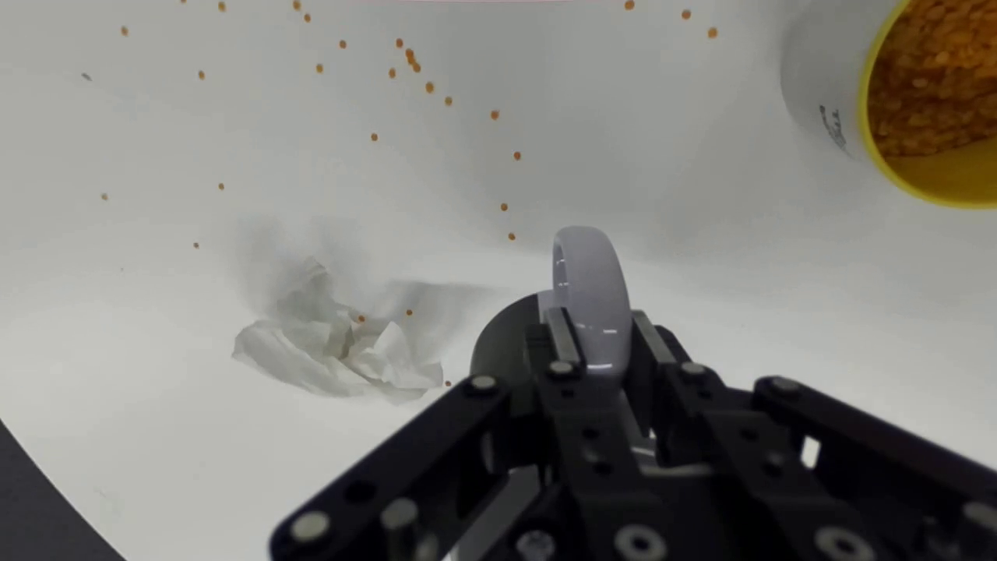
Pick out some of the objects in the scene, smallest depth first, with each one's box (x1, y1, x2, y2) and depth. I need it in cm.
- yellow and white cup: [781, 0, 997, 208]; 19.2 cm
- crumpled white tissue: [232, 259, 443, 398]; 34.5 cm

